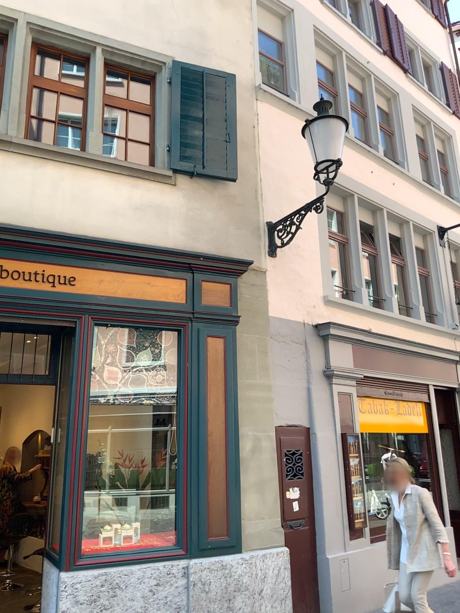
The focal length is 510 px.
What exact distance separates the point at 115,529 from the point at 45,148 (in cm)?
359

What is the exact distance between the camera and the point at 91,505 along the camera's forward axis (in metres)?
4.60

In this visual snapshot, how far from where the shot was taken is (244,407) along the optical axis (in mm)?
4984

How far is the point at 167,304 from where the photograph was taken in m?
4.98

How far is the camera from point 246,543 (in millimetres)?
4660

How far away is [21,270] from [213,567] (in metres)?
3.07

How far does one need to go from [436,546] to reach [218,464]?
6.53 ft

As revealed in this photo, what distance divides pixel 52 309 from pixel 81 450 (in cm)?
125

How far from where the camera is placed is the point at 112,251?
4781mm

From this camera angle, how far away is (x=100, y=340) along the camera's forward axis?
476 centimetres

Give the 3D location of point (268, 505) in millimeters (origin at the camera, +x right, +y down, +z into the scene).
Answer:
(357, 1918, 4898)

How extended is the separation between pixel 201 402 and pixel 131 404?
25.9 inches

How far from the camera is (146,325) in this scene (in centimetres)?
490

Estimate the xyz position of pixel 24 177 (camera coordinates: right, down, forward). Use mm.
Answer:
(-1901, -1172, 4703)

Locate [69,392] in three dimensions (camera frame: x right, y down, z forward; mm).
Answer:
(-1401, 763, 4445)

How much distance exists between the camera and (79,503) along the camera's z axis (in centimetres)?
421

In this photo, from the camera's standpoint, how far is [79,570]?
4.07 m
